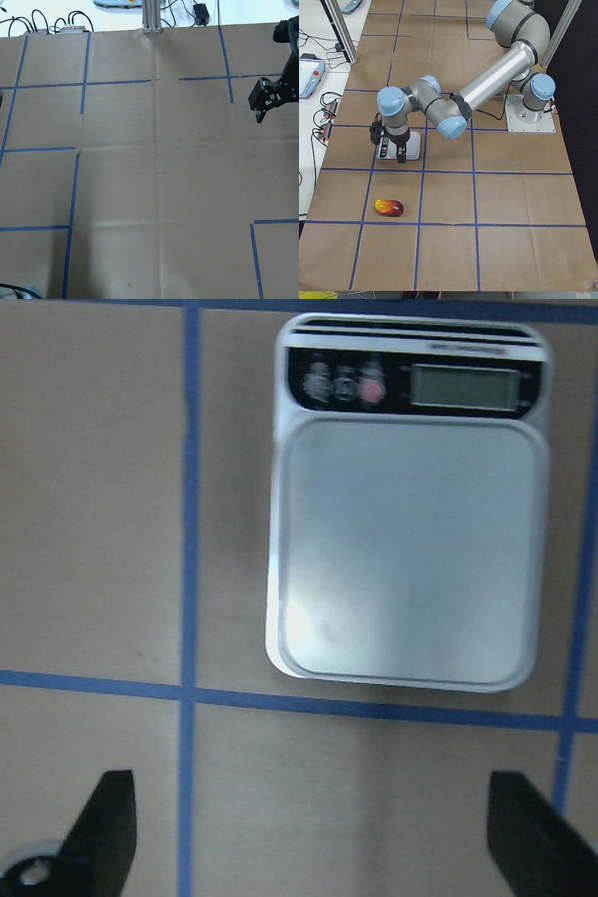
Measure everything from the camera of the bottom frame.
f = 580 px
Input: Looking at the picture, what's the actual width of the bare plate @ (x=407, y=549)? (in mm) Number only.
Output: 153
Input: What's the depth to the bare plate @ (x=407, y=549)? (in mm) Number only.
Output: 334
